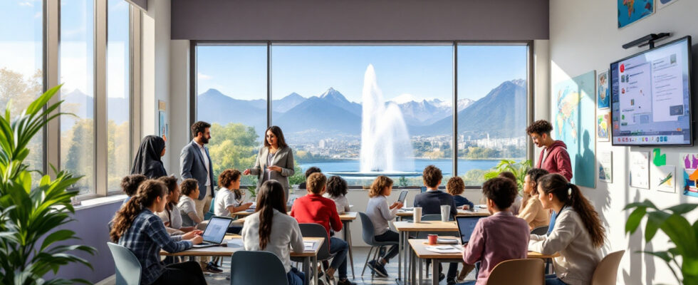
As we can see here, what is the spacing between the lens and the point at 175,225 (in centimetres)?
466

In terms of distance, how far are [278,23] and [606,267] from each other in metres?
5.55

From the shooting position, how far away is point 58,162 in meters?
5.10

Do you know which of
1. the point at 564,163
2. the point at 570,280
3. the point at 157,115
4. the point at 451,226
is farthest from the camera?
the point at 157,115

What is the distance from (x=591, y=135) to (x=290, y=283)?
4.01 meters

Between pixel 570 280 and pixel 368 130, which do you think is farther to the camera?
pixel 368 130

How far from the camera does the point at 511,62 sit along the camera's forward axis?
7902 millimetres

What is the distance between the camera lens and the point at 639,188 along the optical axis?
496cm

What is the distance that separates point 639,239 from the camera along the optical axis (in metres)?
4.87

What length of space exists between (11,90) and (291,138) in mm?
4098

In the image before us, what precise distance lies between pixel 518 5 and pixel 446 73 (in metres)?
1.33

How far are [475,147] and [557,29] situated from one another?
1.93 meters

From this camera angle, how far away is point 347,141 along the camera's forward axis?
8203 millimetres

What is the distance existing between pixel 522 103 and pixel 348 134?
253 centimetres

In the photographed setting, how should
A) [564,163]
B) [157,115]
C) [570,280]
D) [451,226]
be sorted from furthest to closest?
[157,115] > [564,163] > [451,226] > [570,280]

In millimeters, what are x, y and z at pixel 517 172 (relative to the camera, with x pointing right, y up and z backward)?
(2235, -402, -7371)

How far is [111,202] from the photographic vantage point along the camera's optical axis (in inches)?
217

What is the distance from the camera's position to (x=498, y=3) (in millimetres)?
7598

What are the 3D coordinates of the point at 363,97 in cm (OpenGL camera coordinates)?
(21, 66, -812)

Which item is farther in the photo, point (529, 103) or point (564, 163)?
point (529, 103)

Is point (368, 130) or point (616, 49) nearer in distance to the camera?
point (616, 49)

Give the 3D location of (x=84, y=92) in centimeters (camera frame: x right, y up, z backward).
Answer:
(-267, 51, -561)

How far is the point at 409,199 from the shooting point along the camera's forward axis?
307 inches
